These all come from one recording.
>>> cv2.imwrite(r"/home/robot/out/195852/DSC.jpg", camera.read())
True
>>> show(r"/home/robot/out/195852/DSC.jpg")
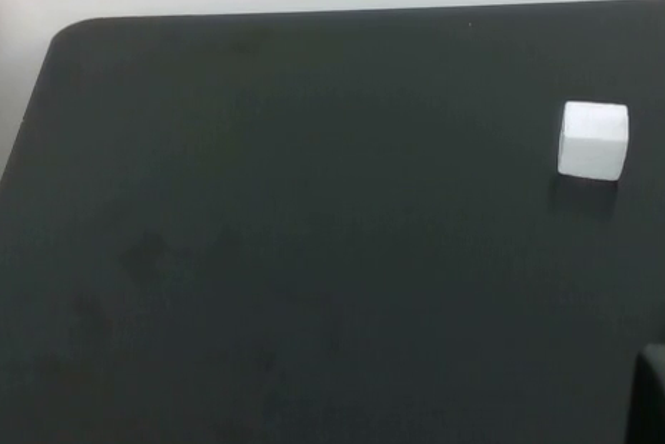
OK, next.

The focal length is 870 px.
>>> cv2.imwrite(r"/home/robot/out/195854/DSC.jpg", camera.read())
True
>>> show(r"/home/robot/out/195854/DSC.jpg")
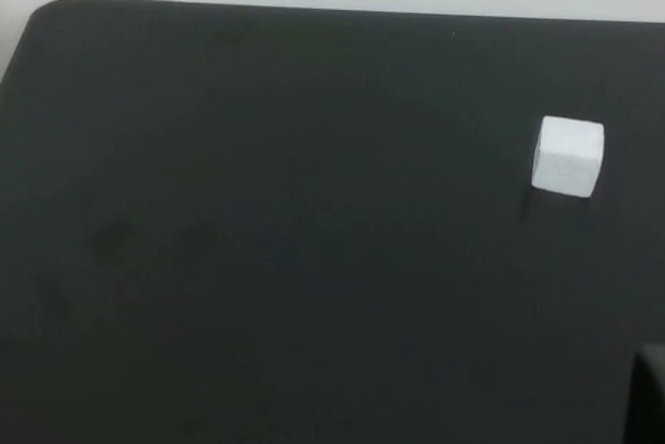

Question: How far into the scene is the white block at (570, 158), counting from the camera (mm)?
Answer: Estimated at 463 mm.

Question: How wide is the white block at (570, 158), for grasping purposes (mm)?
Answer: 35 mm wide.

